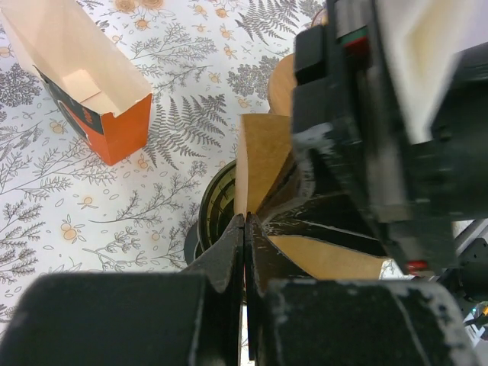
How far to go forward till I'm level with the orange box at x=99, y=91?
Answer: About 265 millimetres.
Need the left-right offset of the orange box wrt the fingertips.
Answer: 193 millimetres left.
